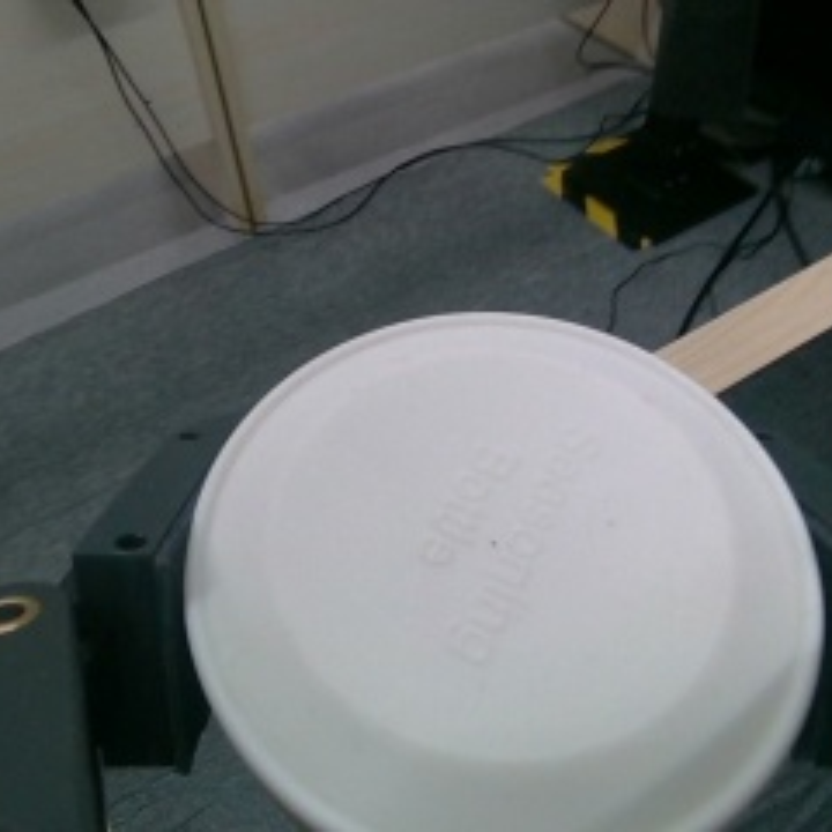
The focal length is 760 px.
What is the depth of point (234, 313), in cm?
159.1
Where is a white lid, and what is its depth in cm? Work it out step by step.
Location: (504, 563)
Edge pixels: (185, 571), (816, 571)
Apparent span = 816 - 185 = 631 px
Real span ≈ 6.4 cm
Distance from the camera = focal length × real span / apparent span = 760 × 6.4 / 631 = 7.7 cm
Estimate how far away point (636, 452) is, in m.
0.085
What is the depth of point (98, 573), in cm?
7.4
